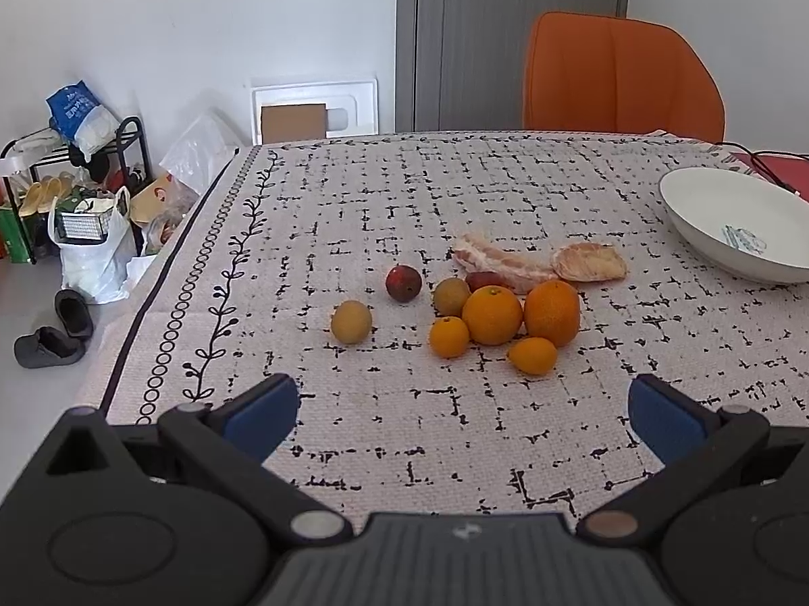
**Question:** Straight-line distance, the small smooth orange citrus fruit at (491, 312) to the white plate at (758, 230)?
**Answer:** 0.341 m.

**Question:** Which is closer to the camera if you compare the white plate at (758, 230) and the small smooth orange citrus fruit at (491, 312)?
**Answer:** The small smooth orange citrus fruit.

**Question:** how wide the small smooth orange citrus fruit at (491, 312) is?
**Answer:** 0.035 m.

